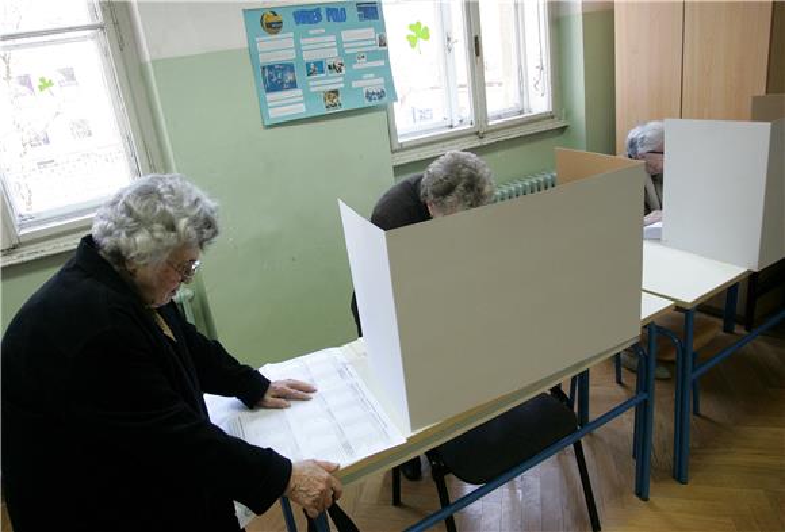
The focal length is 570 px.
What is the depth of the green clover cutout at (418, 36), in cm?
317.3
